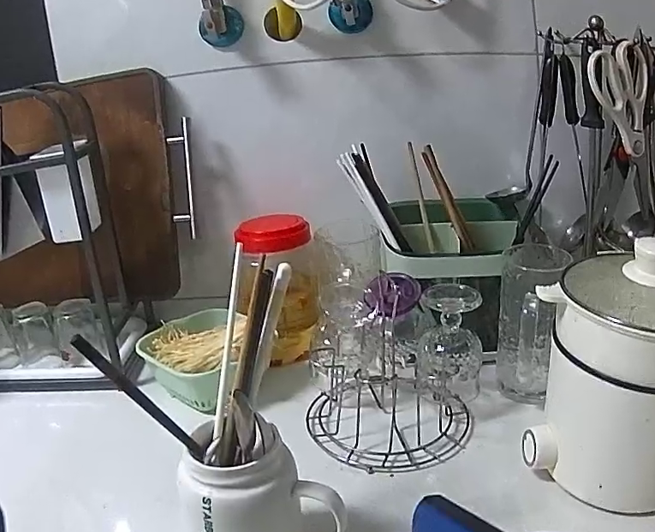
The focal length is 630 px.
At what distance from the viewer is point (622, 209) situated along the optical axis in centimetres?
69.5

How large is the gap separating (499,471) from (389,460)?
4.20 inches

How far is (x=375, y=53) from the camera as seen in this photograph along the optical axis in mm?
732

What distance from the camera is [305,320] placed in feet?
2.499

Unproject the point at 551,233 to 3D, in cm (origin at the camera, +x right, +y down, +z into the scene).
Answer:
(26.9, -4.4, 72.3)

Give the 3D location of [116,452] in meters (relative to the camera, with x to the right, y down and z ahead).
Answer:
(-0.217, 0.193, 0.607)

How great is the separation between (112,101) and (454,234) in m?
0.444

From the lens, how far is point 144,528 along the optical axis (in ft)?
1.635

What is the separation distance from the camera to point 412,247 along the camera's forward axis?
0.731 meters

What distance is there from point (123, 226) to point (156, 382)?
20.0 cm

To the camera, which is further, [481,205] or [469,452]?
[481,205]

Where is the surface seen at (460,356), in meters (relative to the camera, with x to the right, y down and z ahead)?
(0.131, 0.085, 0.603)

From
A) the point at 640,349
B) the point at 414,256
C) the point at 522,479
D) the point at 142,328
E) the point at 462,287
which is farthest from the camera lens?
the point at 142,328

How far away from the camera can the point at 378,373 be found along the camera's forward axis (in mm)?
648

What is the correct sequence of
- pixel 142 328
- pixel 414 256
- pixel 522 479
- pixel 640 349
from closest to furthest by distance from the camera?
pixel 640 349, pixel 522 479, pixel 414 256, pixel 142 328

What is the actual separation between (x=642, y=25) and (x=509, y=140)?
24.2 cm

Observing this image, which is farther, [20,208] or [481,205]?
[481,205]

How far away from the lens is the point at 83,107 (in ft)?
2.224

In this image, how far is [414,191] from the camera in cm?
79.0

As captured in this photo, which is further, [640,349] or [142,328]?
[142,328]

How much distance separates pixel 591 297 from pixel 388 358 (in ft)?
0.767

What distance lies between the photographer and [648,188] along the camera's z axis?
667mm

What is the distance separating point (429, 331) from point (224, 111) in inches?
14.57
